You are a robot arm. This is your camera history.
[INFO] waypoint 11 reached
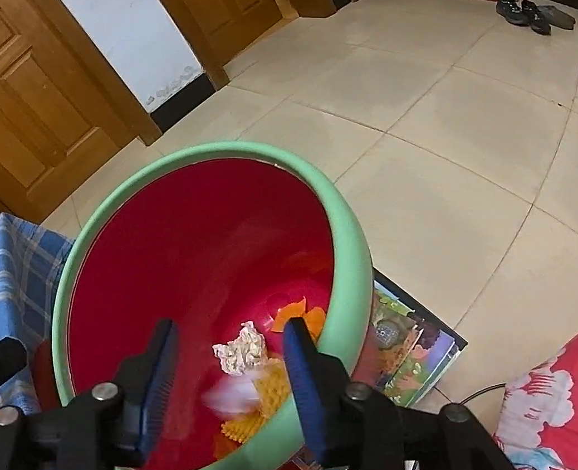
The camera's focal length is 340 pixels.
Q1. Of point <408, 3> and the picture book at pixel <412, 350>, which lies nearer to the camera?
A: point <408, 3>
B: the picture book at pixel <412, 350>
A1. B

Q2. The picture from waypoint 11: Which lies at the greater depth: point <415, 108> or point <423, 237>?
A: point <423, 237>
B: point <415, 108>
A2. B

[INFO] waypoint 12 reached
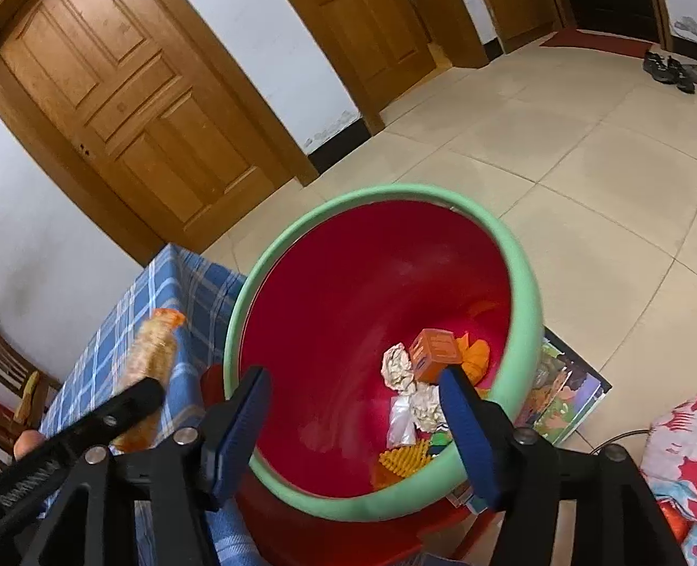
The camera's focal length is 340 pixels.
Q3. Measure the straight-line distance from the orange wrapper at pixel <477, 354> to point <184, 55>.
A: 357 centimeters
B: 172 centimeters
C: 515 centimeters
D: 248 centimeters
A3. B

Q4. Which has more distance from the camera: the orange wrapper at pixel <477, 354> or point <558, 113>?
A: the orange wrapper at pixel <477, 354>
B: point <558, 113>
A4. B

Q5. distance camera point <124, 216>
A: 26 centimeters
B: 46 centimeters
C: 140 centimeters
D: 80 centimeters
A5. C

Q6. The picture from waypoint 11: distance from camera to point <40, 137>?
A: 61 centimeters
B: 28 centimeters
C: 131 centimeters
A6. C

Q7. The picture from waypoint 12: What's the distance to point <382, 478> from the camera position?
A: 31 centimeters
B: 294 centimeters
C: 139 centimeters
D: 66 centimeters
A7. A

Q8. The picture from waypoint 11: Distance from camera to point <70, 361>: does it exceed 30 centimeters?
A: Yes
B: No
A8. B

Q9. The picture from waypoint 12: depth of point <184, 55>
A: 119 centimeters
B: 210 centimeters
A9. A

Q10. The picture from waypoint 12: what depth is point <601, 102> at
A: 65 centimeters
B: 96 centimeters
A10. B

